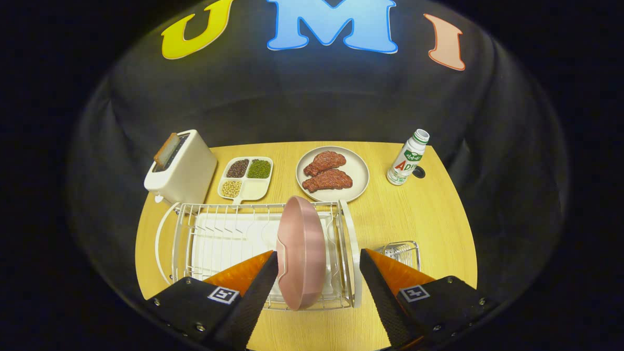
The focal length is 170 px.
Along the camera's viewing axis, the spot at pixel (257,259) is 119 mm out.
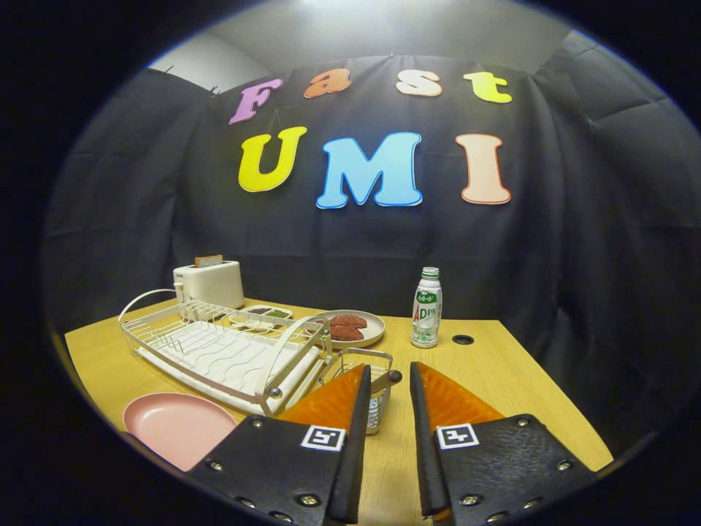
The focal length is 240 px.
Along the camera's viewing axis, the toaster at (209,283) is 585 mm out.
